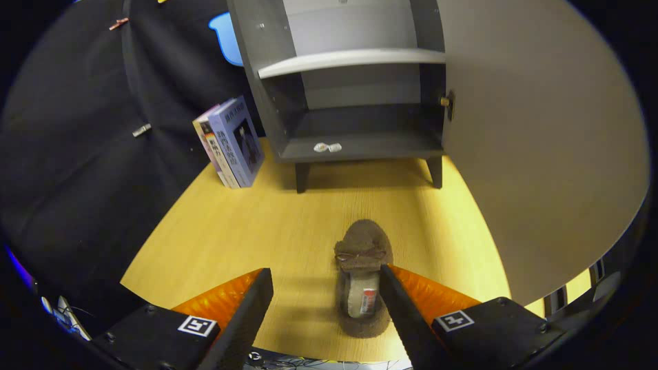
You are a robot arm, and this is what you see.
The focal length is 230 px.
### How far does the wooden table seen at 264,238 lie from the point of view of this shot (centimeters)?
Roughly 46.2 centimeters.

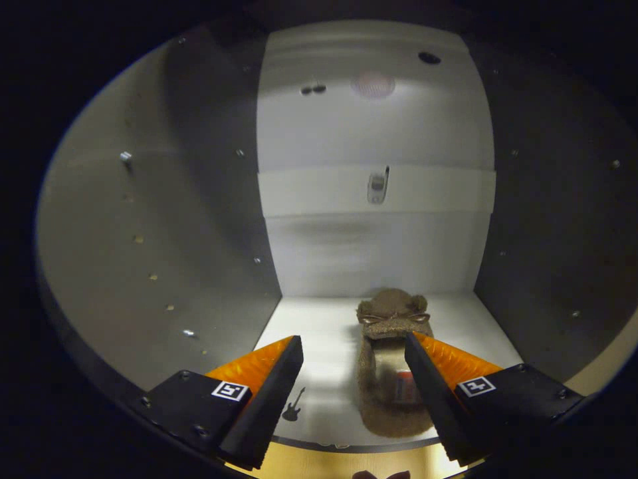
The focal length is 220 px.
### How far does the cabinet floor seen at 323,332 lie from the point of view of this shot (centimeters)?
Roughly 26.9 centimeters.

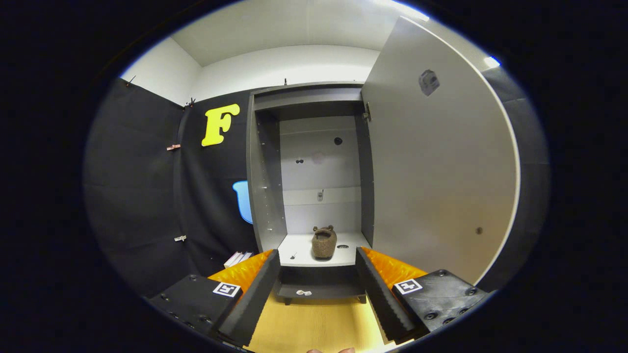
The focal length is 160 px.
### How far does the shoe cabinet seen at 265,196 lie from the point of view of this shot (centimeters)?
Roughly 49.9 centimeters.

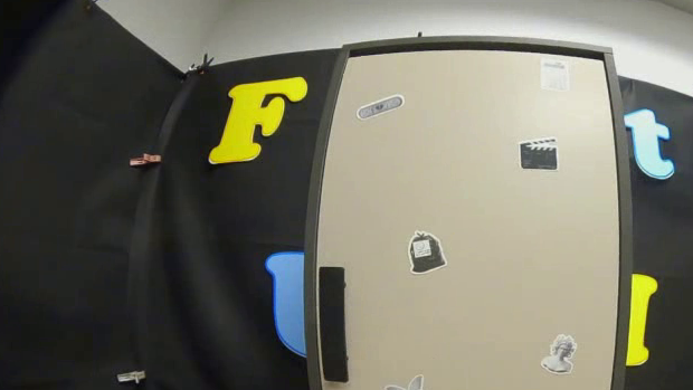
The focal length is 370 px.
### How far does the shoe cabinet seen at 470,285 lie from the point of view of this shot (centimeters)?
Roughly 33.3 centimeters.

